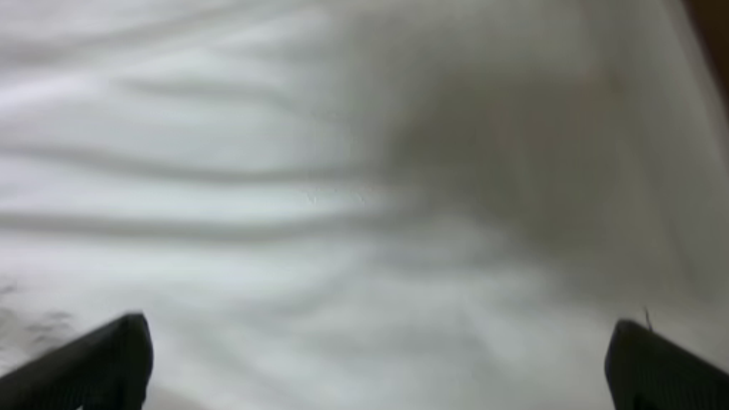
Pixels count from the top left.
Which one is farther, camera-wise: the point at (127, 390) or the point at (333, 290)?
the point at (333, 290)
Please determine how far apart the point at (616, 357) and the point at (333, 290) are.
around 12.5 centimetres
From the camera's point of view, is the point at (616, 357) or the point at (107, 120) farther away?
the point at (107, 120)
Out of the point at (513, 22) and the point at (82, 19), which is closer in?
the point at (513, 22)
